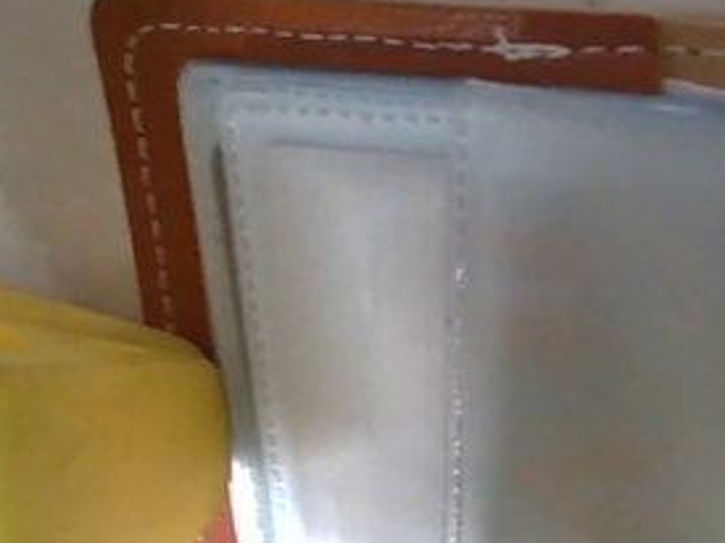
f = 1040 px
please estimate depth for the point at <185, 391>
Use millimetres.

109 millimetres.

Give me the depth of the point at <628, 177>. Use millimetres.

The camera is 84 millimetres from the point at <628, 177>.

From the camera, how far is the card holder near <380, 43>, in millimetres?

It's about 96 millimetres away.

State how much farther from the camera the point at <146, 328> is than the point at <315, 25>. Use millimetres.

My estimate is 22 millimetres.

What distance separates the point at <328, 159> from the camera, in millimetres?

It's about 102 millimetres away.

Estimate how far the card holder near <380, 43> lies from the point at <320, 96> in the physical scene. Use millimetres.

Roughly 8 millimetres.

